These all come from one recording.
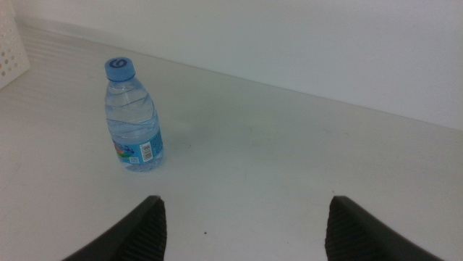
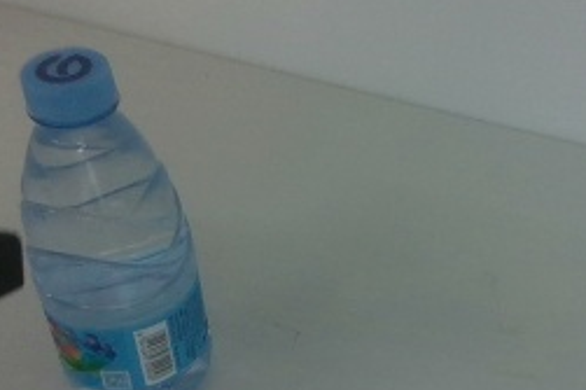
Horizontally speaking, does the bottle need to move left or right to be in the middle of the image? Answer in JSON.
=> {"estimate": "right"}
